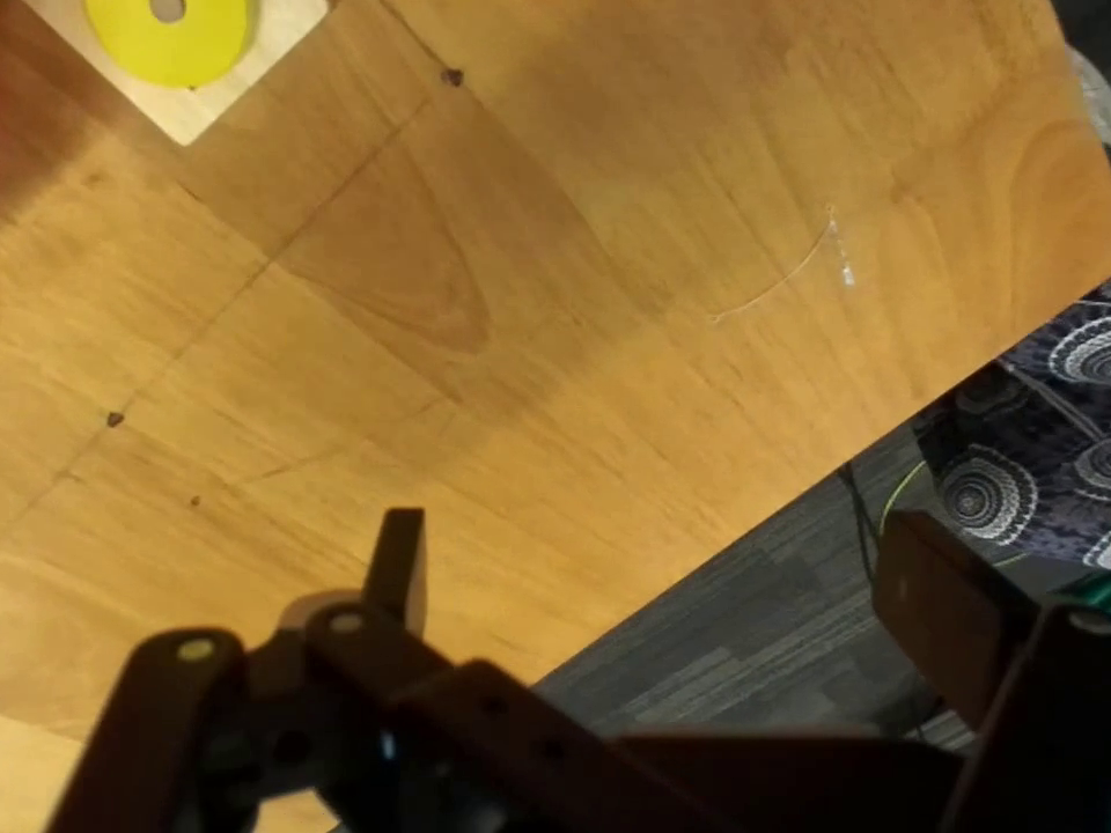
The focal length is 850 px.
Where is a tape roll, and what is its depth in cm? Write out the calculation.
Position in the image: (179, 50)
Endpoints: (101, 43), (245, 43)
Size in the image = 245 - 101 = 144 px
Actual size ≈ 3.2 cm
Depth = focal length · actual size / size in the image = 850 · 3.2 / 144 = 18.9 cm
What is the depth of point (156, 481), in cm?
29.8
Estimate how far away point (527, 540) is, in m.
0.35
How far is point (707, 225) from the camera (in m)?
0.28
